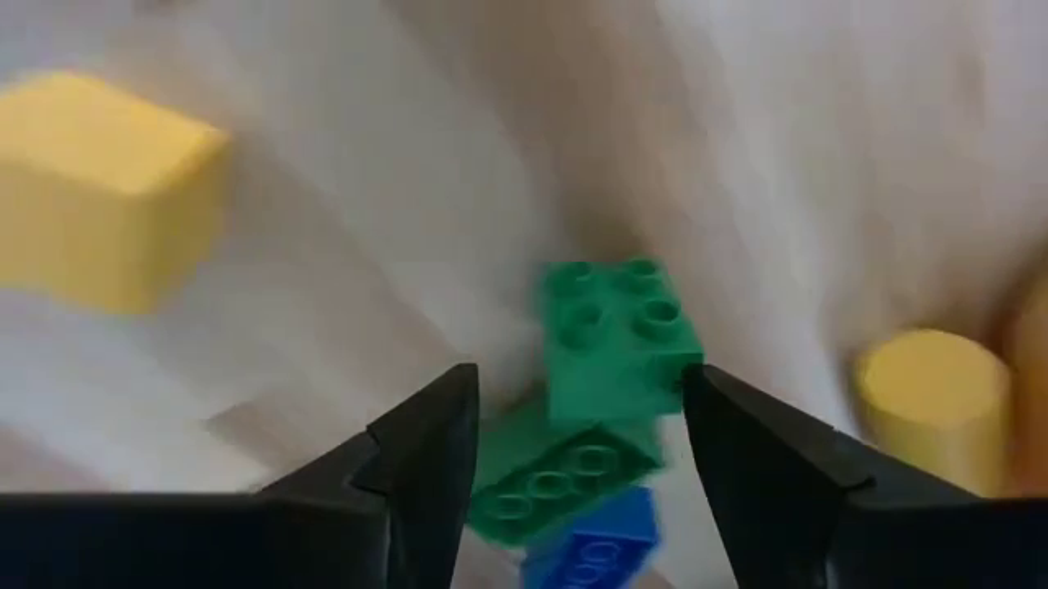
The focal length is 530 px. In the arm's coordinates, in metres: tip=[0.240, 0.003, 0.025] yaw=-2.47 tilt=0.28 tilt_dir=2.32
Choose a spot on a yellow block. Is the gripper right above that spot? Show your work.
Yellow block: pixel (107, 188)
Where the gripper would land: (581, 380)
Error right in the image ≈ -0.082 m
Error up in the image ≈ 0.042 m
Image right, in the arm's axes = (cos(yaw), sin(yaw)) = (cos(-2.47), sin(-2.47)) = (-0.783, -0.622)
Image up, in the arm's axes = (-sin(yaw), cos(yaw)) = (0.622, -0.783)
Move = error right × image right + error up × image up = -0.082 × (-0.783, -0.622) + 0.042 × (0.622, -0.783) = (0.090, 0.018) m
New position = tip + move = (0.240, 0.003) + (0.090, 0.018) = (0.330, 0.021) m
Length of the move = √(0.090² + 0.018²) = 0.092 m
Lined up (within 0.02 m)? 0.092 ≥ 0.02, so no
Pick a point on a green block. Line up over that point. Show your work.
Green block: pixel (623, 339)
Where the gripper would land: (581, 380)
Error right in the image ≈ 0.009 m
Error up in the image ≈ 0.005 m
Image right, in the arm's axes = (cos(yaw), sin(yaw)) = (cos(-2.47), sin(-2.47)) = (-0.783, -0.622)
Image up, in the arm's axes = (-sin(yaw), cos(yaw)) = (0.622, -0.783)
Move = error right × image right + error up × image up = 0.009 × (-0.783, -0.622) + 0.005 × (0.622, -0.783) = (-0.004, -0.010) m
New position = tip + move = (0.240, 0.003) + (-0.004, -0.010) = (0.236, -0.007) m
Length of the move = √((-0.004)² + (-0.010)²) = 0.011 m
Lined up before moving (within 0.02 m)? 0.011 < 0.02, so yes
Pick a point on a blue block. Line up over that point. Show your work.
Blue block: pixel (596, 539)
Where the gripper would land: (581, 380)
Error right in the image ≈ 0.011 m
Error up in the image ≈ -0.081 m
Image right, in the arm's axes = (cos(yaw), sin(yaw)) = (cos(-2.47), sin(-2.47)) = (-0.783, -0.622)
Image up, in the arm's axes = (-sin(yaw), cos(yaw)) = (0.622, -0.783)
Move = error right × image right + error up × image up = 0.011 × (-0.783, -0.622) + (-0.081) × (0.622, -0.783) = (-0.059, 0.057) m
New position = tip + move = (0.240, 0.003) + (-0.059, 0.057) = (0.181, 0.060) m
Length of the move = √((-0.059)² + 0.057²) = 0.082 m
Lined up before moving (within 0.02 m)? 0.082 ≥ 0.02, so no
